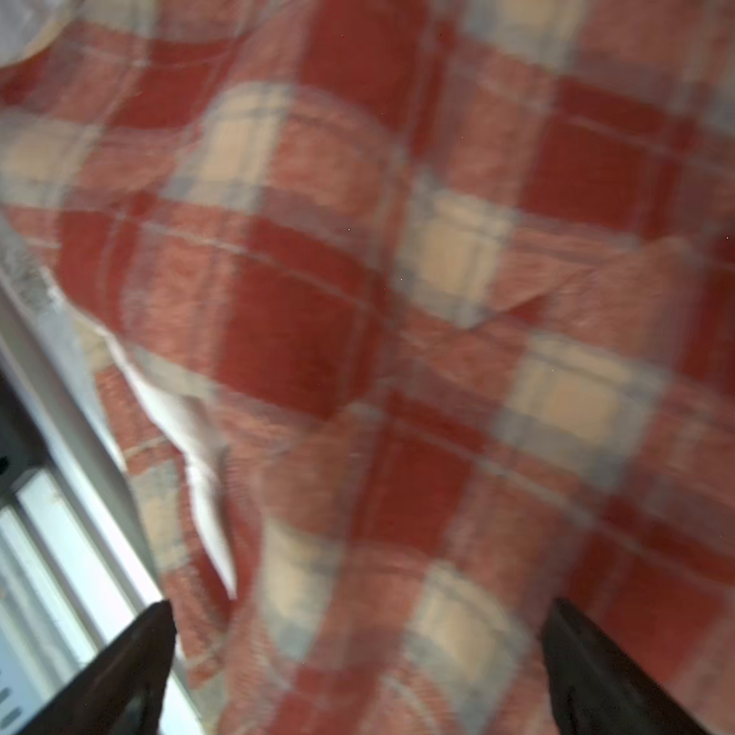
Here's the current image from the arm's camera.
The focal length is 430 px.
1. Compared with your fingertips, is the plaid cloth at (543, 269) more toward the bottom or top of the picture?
Top
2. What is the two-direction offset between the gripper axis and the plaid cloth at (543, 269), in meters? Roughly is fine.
Right 0.06 meters, then up 0.06 meters
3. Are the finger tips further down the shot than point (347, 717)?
No
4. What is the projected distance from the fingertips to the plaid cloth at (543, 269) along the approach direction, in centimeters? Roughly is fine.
7 centimeters
